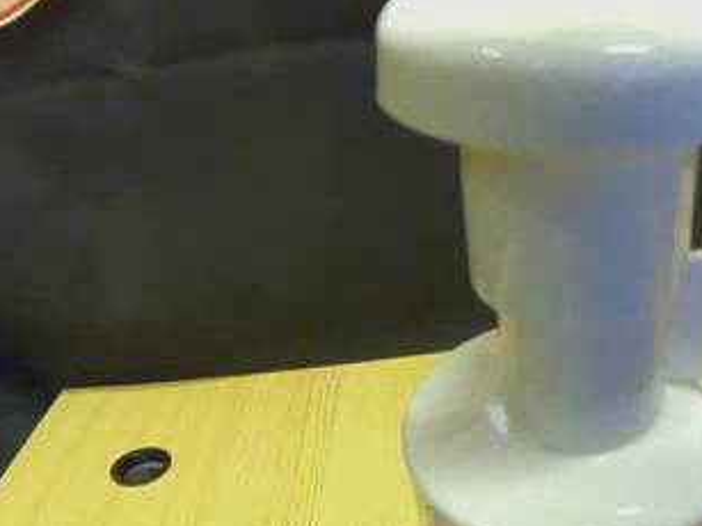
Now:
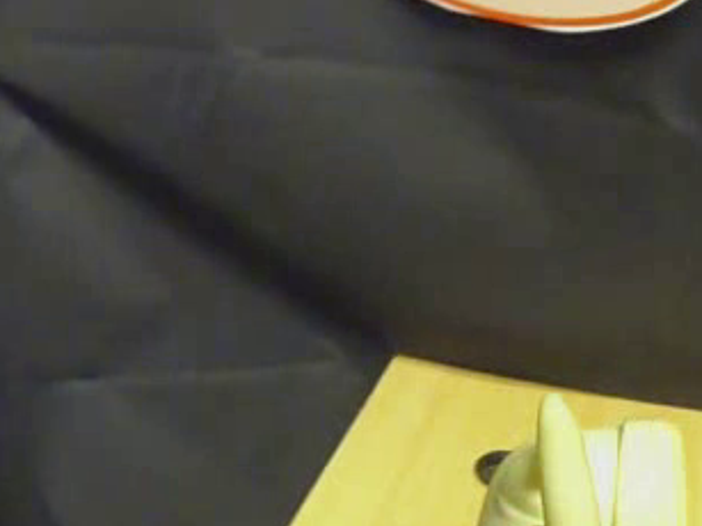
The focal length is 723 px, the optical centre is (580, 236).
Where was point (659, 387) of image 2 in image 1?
[295, 348]
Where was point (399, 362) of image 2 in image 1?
[64, 395]
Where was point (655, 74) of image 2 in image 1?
[93, 31]
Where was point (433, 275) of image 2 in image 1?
[25, 294]
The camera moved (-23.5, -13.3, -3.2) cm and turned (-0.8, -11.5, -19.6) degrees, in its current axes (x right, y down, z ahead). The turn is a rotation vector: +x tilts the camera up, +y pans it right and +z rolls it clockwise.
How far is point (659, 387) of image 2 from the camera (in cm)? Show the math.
Match in image 1: (295, 348)
Lens distortion: too large to triangulate
Depth by eye ≈ 65.4 cm
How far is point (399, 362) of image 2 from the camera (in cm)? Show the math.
Match in image 1: (64, 395)
Lens distortion: too large to triangulate
Depth by eye ≈ 66.5 cm
